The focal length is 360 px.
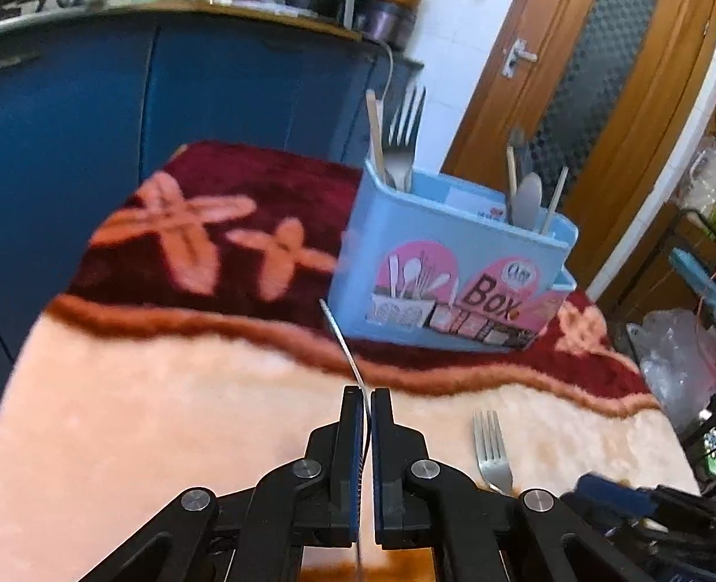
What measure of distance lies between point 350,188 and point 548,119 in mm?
1195

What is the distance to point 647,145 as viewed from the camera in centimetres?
102.2

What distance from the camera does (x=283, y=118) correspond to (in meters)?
0.878

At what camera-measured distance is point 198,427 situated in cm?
16.3

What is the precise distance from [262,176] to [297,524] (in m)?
0.392

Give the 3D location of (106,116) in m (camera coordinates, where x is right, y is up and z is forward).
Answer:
(-0.422, 0.294, 0.442)

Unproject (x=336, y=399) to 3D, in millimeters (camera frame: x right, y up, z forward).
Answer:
(-13, -63, 203)

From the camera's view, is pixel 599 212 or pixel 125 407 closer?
pixel 125 407

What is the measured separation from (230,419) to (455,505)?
0.142 meters

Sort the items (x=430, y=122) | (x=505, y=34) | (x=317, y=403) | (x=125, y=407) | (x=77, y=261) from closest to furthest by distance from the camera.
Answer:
(x=125, y=407)
(x=317, y=403)
(x=77, y=261)
(x=505, y=34)
(x=430, y=122)

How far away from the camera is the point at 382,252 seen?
213 millimetres

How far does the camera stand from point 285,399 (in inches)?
7.58

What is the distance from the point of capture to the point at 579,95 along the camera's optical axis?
3.503 ft

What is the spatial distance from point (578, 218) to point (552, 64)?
0.660 m

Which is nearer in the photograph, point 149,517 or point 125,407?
point 149,517

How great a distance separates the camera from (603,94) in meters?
1.018

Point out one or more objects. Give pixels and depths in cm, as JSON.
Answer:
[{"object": "wooden door", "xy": [600, 97], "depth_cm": 103.2}, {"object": "steel fork", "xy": [341, 339], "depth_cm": 24.1}, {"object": "light blue utensil box", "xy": [451, 278], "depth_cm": 22.6}]

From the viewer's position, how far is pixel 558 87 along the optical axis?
108.4 centimetres
